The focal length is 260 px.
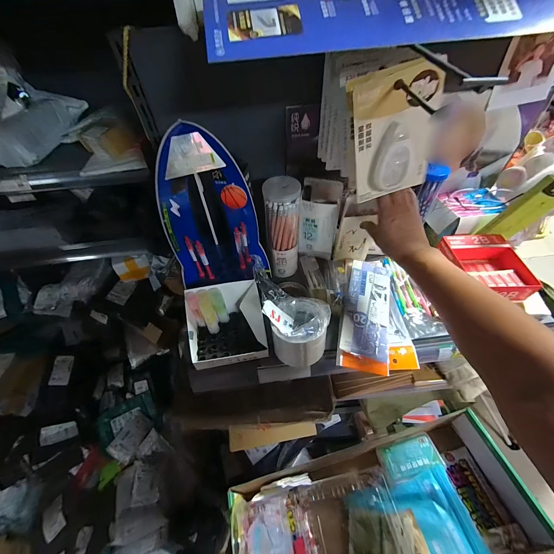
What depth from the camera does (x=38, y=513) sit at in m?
1.06

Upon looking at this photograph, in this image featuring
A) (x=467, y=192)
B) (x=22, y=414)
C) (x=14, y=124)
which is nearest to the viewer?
(x=467, y=192)

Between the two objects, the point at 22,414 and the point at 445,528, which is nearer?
the point at 445,528

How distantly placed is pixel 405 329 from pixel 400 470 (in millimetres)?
221

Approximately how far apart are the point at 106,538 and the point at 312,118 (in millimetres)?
1723

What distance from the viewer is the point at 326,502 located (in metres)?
0.37

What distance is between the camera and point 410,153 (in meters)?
0.35

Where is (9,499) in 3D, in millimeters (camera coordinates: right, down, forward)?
(-1074, 893, 1051)

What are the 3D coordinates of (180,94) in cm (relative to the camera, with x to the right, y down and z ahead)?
(-15.0, -28.2, 40.4)

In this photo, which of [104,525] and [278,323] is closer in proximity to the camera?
[278,323]

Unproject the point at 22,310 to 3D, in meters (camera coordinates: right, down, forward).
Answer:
(-1.117, 0.147, 1.145)

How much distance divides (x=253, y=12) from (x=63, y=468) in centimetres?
167.5

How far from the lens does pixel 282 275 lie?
58.0 cm

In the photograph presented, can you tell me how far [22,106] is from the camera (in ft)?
2.25

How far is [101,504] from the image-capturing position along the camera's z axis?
3.743 feet

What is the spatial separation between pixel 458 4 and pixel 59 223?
1.00 meters

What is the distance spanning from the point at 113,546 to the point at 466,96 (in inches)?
69.20

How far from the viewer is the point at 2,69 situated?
2.231 feet

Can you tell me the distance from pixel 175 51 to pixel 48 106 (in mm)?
638

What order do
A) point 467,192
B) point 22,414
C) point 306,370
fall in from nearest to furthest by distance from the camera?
point 306,370 → point 467,192 → point 22,414

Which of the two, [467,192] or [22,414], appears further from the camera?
[22,414]

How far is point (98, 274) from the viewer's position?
115.8 cm

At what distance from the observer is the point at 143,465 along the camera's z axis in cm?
115.4
